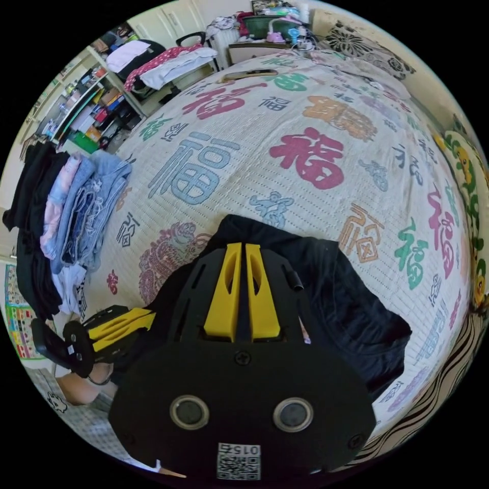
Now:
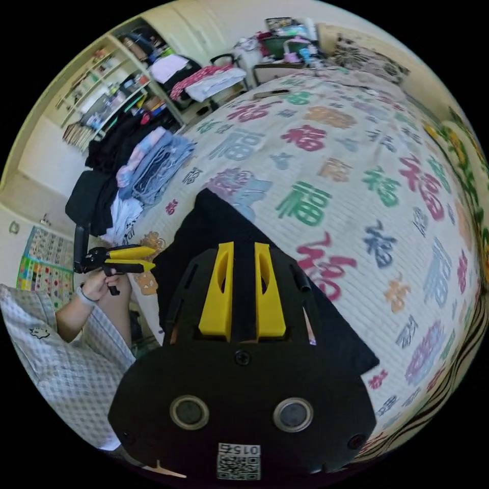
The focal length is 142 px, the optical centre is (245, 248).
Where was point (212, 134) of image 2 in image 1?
[157, 142]
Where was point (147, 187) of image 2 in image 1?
[77, 252]
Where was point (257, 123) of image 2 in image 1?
[227, 121]
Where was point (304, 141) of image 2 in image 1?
[312, 166]
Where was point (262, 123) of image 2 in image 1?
[235, 121]
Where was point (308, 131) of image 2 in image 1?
[317, 142]
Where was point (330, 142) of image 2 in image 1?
[352, 169]
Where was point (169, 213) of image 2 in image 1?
[113, 290]
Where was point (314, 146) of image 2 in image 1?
[329, 178]
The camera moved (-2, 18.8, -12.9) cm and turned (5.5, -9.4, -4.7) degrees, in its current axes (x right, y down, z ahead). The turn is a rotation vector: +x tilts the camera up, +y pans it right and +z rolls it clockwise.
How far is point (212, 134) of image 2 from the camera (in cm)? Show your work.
Same point in image 1: (157, 142)
Lens distortion: too large to triangulate
Estimated depth ≈ 42.3 cm
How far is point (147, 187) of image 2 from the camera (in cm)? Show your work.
Same point in image 1: (77, 252)
Lens distortion: too large to triangulate
Estimated depth ≈ 36.1 cm
